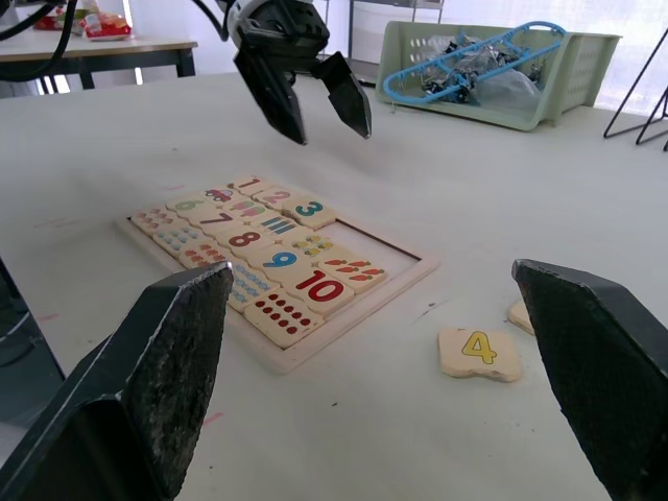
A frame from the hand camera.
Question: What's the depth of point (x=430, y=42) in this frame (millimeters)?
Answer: That's 669 mm.

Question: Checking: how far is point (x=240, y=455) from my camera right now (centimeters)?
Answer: 15.0 cm or so.

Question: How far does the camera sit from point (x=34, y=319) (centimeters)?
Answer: It's about 21.2 cm away.

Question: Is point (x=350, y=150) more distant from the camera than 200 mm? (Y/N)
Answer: Y

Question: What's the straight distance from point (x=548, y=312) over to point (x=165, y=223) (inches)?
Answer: 10.5 in or so.

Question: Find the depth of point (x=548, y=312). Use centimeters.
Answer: Its depth is about 8.8 cm.

